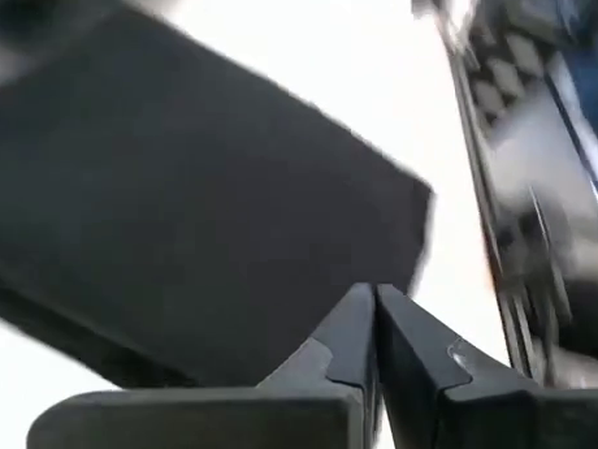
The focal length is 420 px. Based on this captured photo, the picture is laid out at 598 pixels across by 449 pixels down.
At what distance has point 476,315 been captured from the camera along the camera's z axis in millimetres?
288

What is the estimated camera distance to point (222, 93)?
32.4cm

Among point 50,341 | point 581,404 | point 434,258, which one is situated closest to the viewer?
point 581,404

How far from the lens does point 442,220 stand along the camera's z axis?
0.331 metres

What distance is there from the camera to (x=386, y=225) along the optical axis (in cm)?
30.6

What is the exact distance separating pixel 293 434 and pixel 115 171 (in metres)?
0.242

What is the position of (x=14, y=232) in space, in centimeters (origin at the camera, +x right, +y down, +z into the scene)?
(-13.8, 0.4, 21.5)

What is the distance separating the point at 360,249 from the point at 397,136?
0.454 feet

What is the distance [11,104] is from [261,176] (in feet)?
0.487

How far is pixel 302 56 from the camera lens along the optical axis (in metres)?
0.391

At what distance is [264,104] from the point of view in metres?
0.335

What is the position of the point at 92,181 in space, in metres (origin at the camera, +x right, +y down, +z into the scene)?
(-0.112, -0.023, 0.240)

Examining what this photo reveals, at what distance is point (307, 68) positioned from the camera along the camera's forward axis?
0.384 m

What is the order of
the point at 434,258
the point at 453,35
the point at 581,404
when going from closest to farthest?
the point at 581,404
the point at 434,258
the point at 453,35

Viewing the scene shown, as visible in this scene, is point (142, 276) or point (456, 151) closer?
point (142, 276)

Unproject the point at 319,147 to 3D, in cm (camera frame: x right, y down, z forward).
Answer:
(1.6, -6.0, 32.9)

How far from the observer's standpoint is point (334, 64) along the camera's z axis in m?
0.403

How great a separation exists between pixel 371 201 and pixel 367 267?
0.060 meters

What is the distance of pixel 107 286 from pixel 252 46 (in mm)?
250

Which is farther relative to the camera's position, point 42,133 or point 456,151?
point 456,151

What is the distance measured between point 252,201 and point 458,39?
0.410 m

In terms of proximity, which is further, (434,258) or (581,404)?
(434,258)

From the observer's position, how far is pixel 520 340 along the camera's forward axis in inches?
11.20
